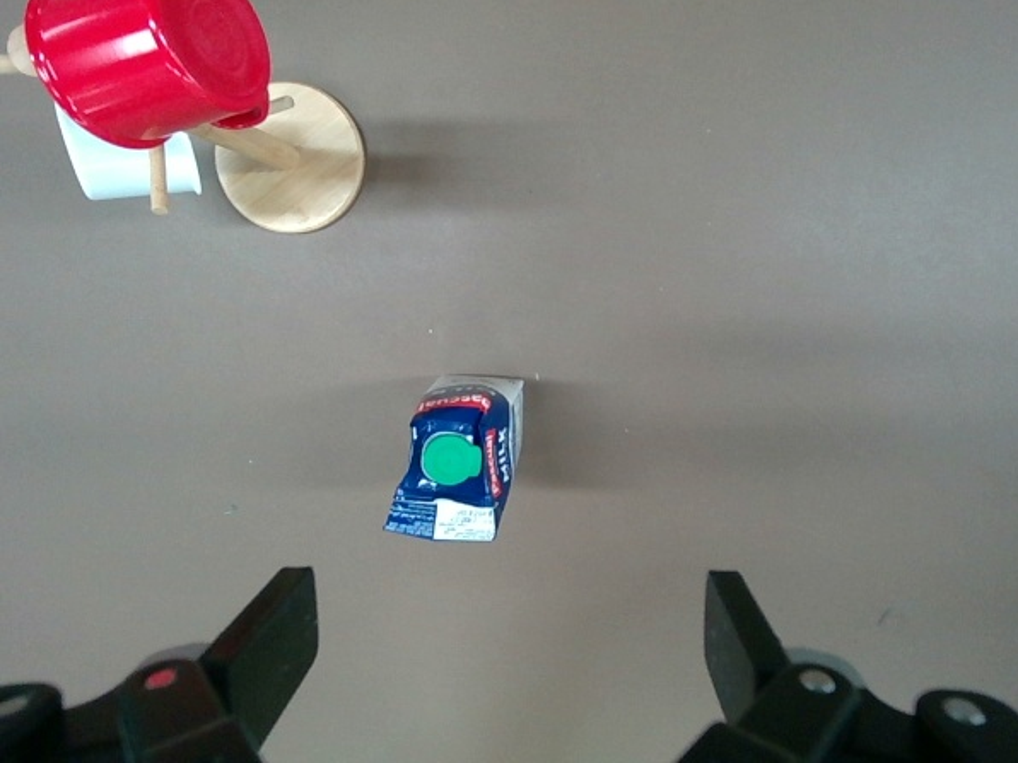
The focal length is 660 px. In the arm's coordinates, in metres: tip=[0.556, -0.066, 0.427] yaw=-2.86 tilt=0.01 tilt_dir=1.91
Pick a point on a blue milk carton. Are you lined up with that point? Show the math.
Blue milk carton: at (468, 420)
Where the gripper would land: (541, 382)
Error right in the picture ~ -0.042 m
Error up in the picture ~ 0.001 m
Picture right, in the arm's axes = (cos(yaw), sin(yaw)) = (cos(-2.86), sin(-2.86)) = (-0.961, -0.278)
Picture up, in the arm's axes = (-sin(yaw), cos(yaw)) = (0.278, -0.961)
Move = error right * picture right + error up * picture up = -0.042 * (-0.961, -0.278) + 0.001 * (0.278, -0.961) = (0.041, 0.011) m
Target = tip + move = (0.556, -0.066) + (0.041, 0.011) = (0.597, -0.055) m
Length of the move = sqrt(0.041**2 + 0.011**2) = 0.042 m
Lined up (within 0.02 m)? 0.042 >= 0.02, so no
